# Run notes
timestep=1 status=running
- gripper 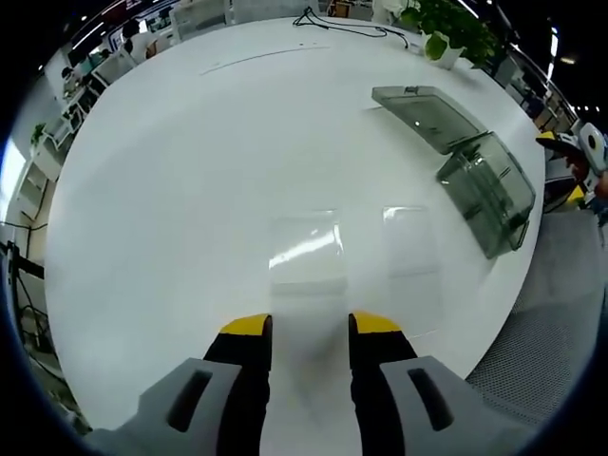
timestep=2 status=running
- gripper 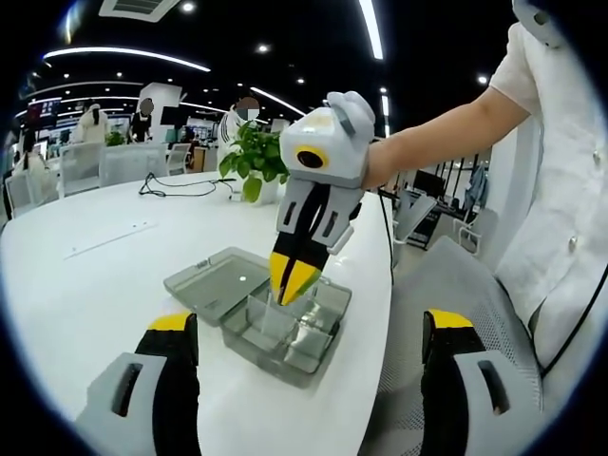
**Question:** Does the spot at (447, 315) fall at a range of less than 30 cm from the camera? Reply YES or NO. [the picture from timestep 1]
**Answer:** YES.

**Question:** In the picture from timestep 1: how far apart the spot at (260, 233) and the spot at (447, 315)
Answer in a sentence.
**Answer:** A string stretched from the spot at (260, 233) to the spot at (447, 315) would measure 16.8 cm.

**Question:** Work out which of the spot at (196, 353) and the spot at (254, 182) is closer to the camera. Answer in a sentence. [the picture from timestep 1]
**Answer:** Of the spot at (254, 182) and the spot at (196, 353), the one nearer the lens is the spot at (196, 353).

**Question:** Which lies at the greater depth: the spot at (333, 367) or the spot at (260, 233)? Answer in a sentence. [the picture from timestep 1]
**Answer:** For the spot at (333, 367) versus the spot at (260, 233), the deeper object is the spot at (260, 233).

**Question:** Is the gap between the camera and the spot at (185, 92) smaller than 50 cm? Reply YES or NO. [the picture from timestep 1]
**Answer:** YES.

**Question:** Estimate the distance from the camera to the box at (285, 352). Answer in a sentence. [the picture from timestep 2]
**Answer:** Relative to the camera, the box at (285, 352) sits at a depth of 20.7 cm.

